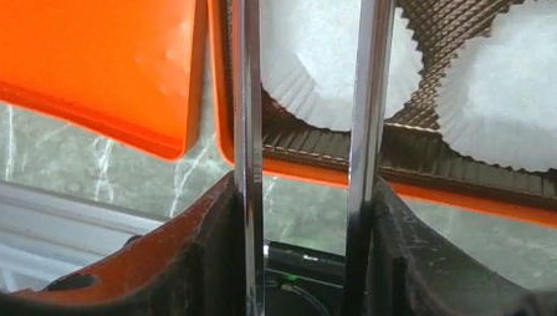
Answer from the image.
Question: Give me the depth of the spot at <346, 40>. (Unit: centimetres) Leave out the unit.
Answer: 27.3

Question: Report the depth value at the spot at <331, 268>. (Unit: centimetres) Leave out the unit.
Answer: 35.7

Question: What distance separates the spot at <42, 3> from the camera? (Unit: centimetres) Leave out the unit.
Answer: 34.0

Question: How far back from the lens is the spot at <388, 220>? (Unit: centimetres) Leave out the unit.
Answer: 10.6

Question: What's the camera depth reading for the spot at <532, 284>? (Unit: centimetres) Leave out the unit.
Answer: 30.8

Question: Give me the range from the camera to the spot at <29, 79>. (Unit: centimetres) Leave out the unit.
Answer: 37.5

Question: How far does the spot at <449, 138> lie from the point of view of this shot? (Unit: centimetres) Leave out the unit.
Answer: 25.8

